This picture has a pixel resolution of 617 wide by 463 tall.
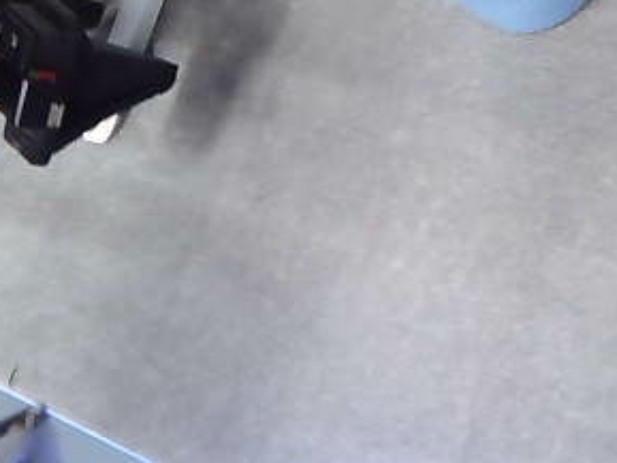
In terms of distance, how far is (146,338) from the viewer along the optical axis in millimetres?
426

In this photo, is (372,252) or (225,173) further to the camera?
(225,173)

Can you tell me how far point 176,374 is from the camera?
16.31 inches

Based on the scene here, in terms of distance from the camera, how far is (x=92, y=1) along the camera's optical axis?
47.4 cm

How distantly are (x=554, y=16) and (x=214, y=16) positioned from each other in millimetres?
165

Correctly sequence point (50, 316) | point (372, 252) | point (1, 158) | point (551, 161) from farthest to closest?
1. point (1, 158)
2. point (50, 316)
3. point (372, 252)
4. point (551, 161)

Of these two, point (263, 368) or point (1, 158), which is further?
point (1, 158)

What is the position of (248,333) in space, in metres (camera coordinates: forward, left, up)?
(0.400, 0.024, -0.042)

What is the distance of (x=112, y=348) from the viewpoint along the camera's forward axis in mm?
435

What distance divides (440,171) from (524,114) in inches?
1.53

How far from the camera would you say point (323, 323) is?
383mm

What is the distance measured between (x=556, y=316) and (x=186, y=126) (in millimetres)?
192

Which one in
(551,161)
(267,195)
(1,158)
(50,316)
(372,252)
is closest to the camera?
(551,161)

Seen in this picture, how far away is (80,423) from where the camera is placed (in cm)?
43.5

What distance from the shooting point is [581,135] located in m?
0.344

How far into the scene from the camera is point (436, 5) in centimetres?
38.7

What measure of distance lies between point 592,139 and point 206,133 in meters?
0.174

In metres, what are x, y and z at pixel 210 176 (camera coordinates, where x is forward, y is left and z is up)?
(0.427, 0.043, 0.024)

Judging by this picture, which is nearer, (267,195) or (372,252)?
(372,252)

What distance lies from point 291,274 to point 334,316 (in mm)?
28

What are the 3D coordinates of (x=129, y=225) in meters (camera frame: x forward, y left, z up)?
(0.444, 0.080, 0.003)

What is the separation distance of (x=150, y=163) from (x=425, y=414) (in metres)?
0.177

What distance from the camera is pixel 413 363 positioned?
1.181ft
